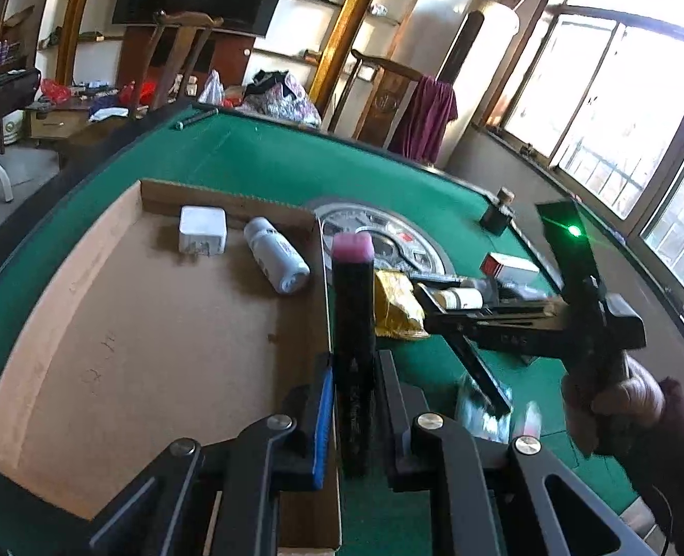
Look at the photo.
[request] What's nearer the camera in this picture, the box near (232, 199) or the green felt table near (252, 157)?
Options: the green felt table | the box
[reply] the box
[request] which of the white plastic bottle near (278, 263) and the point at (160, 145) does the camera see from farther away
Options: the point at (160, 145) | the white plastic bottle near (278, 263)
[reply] the point at (160, 145)
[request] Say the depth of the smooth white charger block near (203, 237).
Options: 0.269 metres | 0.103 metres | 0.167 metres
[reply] 0.269 metres
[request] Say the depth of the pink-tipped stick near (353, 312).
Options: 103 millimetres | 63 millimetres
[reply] 103 millimetres
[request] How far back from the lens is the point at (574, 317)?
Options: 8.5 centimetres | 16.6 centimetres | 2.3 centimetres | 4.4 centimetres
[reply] 16.6 centimetres
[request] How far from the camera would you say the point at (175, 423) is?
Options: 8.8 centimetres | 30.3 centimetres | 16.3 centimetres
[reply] 16.3 centimetres
